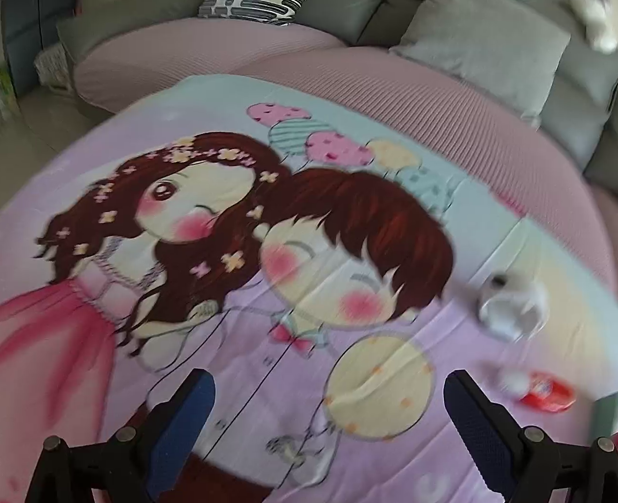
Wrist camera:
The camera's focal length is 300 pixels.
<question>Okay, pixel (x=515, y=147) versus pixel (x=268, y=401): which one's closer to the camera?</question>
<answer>The nearer one is pixel (x=268, y=401).</answer>
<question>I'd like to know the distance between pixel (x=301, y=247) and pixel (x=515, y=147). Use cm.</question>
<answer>That's roughly 44.6 cm.</answer>
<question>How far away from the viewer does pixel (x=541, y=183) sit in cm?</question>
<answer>The depth is 34.7 cm.</answer>
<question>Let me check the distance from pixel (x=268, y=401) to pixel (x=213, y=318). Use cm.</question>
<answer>5.6 cm or so.</answer>
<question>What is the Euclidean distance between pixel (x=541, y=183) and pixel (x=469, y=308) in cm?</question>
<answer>I get 33.3 cm.</answer>
